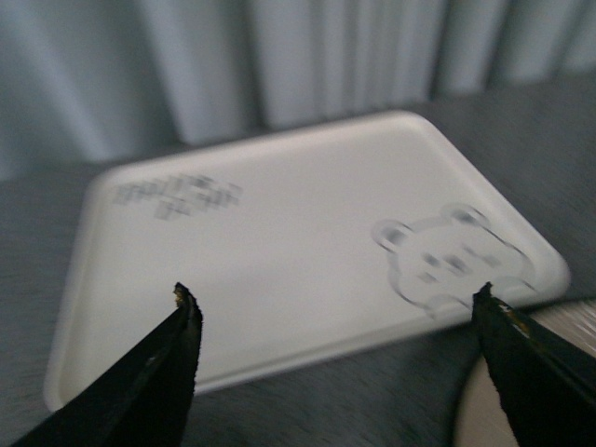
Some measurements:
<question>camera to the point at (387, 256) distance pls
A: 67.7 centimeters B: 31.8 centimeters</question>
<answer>B: 31.8 centimeters</answer>
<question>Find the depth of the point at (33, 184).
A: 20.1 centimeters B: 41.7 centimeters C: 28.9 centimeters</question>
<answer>B: 41.7 centimeters</answer>
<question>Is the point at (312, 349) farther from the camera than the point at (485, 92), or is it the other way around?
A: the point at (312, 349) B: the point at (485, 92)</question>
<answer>B: the point at (485, 92)</answer>
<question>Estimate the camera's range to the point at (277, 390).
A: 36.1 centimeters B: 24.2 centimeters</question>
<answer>B: 24.2 centimeters</answer>
